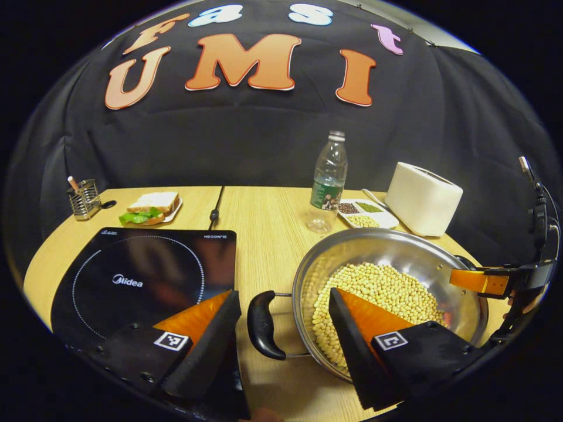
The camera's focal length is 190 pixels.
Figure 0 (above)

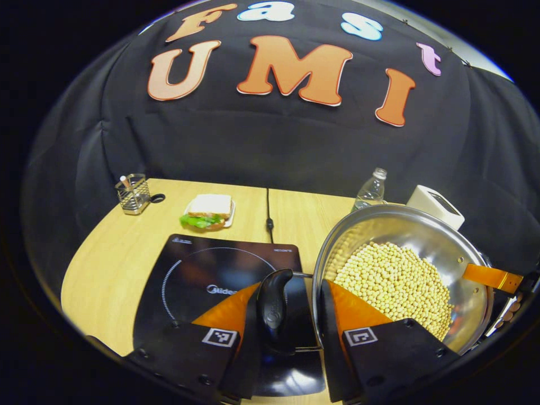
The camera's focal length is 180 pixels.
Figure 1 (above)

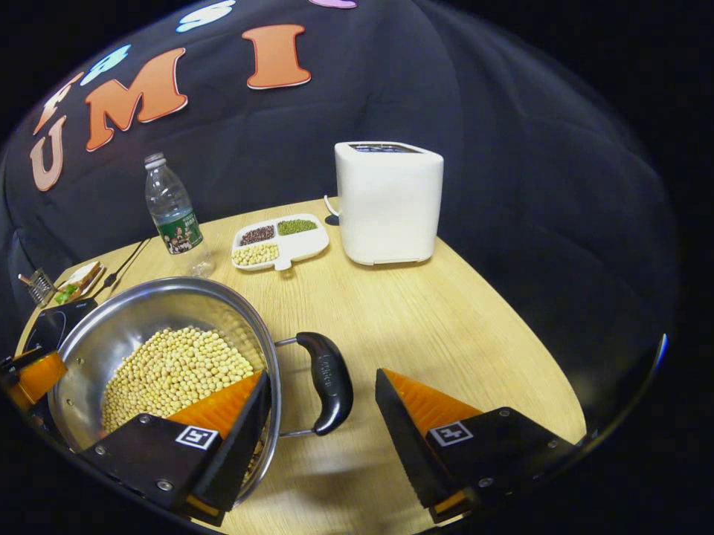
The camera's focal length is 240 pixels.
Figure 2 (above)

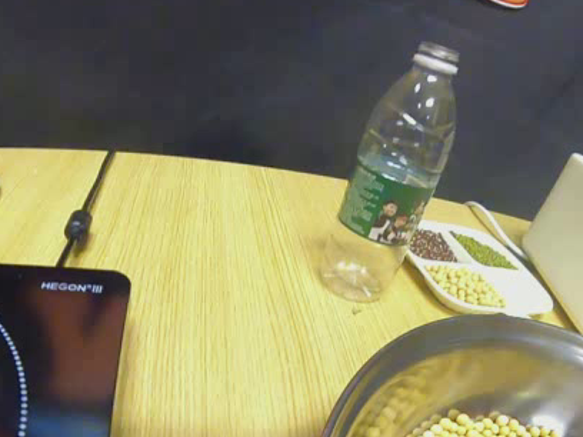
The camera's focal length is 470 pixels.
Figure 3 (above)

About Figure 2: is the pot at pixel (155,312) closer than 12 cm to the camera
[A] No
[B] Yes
A
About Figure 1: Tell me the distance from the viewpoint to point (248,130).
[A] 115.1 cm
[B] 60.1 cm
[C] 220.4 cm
B
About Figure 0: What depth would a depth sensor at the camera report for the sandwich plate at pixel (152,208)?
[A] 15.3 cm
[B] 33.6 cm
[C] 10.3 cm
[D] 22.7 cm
B
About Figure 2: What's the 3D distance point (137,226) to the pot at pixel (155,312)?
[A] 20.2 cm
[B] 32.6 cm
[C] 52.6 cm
C
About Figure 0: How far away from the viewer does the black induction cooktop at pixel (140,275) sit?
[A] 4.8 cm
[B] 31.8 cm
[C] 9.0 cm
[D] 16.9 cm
D
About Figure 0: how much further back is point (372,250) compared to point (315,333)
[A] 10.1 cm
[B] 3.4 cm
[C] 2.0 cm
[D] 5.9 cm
A
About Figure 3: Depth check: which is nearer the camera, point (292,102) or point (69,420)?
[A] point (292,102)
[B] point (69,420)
B
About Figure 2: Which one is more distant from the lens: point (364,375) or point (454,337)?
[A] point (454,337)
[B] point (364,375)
A
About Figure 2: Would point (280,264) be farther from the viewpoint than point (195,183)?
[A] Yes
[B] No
B
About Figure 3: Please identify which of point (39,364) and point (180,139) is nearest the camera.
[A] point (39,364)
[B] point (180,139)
A
